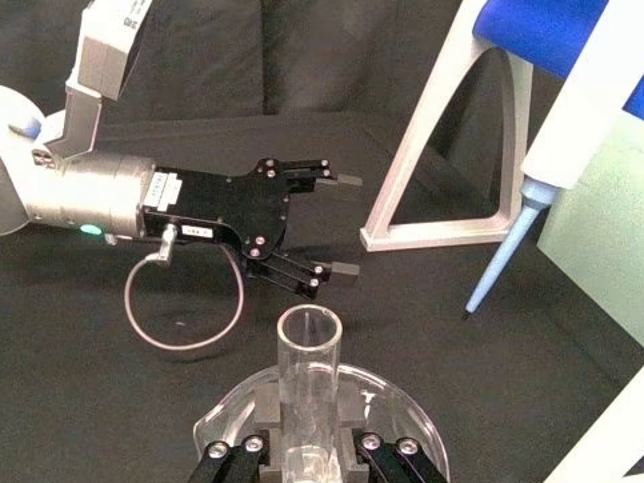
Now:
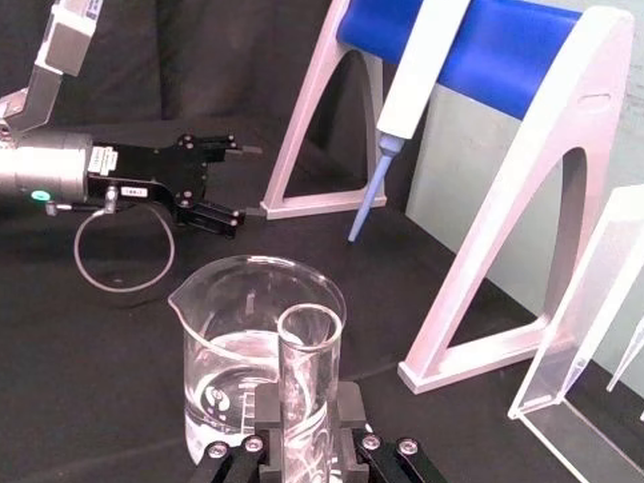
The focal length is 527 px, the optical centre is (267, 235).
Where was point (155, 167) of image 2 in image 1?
[225, 201]
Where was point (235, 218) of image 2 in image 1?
[317, 275]
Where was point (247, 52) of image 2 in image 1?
[364, 39]
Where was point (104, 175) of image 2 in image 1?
[162, 211]
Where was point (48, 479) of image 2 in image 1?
out of view
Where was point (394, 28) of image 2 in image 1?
[559, 24]
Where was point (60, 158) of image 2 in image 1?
[112, 188]
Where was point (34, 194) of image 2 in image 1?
[83, 227]
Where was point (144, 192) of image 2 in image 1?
[209, 233]
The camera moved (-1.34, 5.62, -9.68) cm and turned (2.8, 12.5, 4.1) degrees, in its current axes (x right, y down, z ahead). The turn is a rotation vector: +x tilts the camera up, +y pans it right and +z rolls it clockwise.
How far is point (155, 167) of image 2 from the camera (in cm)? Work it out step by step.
Match in image 1: (225, 201)
Lens distortion: small
With the camera's turn undone = (225, 201) rotated by (-2.8, -12.5, -4.1) degrees = (104, 233)
Parallax in y = 233 - 167 = 66 px
Pixels from centre = 233 - 235 = -2 px
Depth = (focal length * move down - pixels from centre * move ahead) / parallax = (527 * 5.62 - (-2) * (-9.68)) / 66 = (2961.74 - 19.36) / 66 = 2942.38 / 66 = 44.6 cm
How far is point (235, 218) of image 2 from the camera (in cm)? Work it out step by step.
Match in image 1: (317, 275)
Lens distortion: small
With the camera's turn undone = (317, 275) rotated by (-2.8, -12.5, -4.1) degrees = (205, 302)
Parallax in y = 302 - 218 = 84 px
Pixels from centre = 302 - 235 = 67 px
Depth = (focal length * move down - pixels from centre * move ahead) / parallax = (527 * 5.62 - 67 * (-9.68)) / 84 = (2961.74 - (-648.56)) / 84 = 3610.3 / 84 = 43.0 cm
